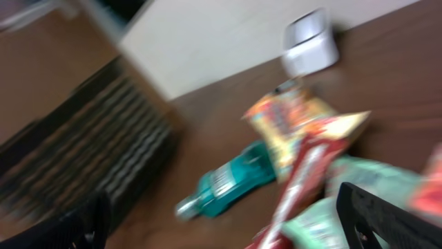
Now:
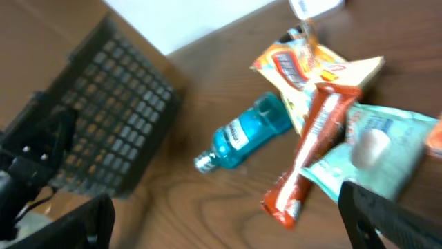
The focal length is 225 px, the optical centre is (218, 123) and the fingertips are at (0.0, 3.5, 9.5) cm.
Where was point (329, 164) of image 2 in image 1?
[310, 221]
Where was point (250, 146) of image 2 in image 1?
[234, 194]
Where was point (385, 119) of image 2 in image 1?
[370, 174]
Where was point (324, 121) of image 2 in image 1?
[307, 173]
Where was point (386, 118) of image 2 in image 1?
[371, 173]
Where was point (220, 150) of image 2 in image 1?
[202, 196]
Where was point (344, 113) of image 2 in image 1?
[328, 165]
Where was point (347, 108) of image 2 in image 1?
[331, 160]
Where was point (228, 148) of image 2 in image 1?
[210, 196]
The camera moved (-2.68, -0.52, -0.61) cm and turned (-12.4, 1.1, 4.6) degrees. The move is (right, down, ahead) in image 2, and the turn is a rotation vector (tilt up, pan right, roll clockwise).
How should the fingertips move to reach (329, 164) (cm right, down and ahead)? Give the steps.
Match in image 1: (310, 221)
Lens distortion: small
Without the rotation = (310, 221) rotated by (12.4, -1.1, -4.6) degrees = (305, 160)
Shift in x = 305 - 329 = -24 px
Pixels from centre = 305 - 218 = 87 px
Depth = (focal length * move right - pixels from centre * move ahead) / shift = (225 * (-2.68) - 87 * (-0.61)) / (-24) = (-603 - (-53.07)) / (-24) = -549.93 / (-24) = 22.9 cm
Right of the camera ~ 11.4 cm
Down from the camera ~ 4.3 cm
Offset = (right, down, depth) - fingertips = (11.4, 4.3, 22.9) - (0.0, 3.5, 9.5) = (11.4, 0.8, 13.4) cm
Would the fingertips close on that exact spot? no
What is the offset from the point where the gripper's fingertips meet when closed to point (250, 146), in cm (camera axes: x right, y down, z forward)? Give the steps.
Match in image 1: (234, 194)
Lens distortion: small
Without the rotation = (234, 194) rotated by (12.4, -1.1, -4.6) degrees = (233, 142)
Shift in x = 233 - 250 = -17 px
Pixels from centre = 233 - 218 = 15 px
Depth = (focal length * move right - pixels from centre * move ahead) / shift = (225 * (-2.68) - 15 * (-0.61)) / (-17) = (-603 - (-9.15)) / (-17) = -593.85 / (-17) = 34.9 cm
Right of the camera = (x - centre x) * depth / focal length = (250 - 218) * 34.9 / 225 = 5.0 cm
Down from the camera = (y - centre y) * depth / focal length = (146 - 123) * 34.9 / 225 = 3.6 cm
Offset = (right, down, depth) - fingertips = (5.0, 3.6, 34.9) - (0.0, 3.5, 9.5) = (5.0, 0.1, 25.4) cm
Would the fingertips close on that exact spot? no
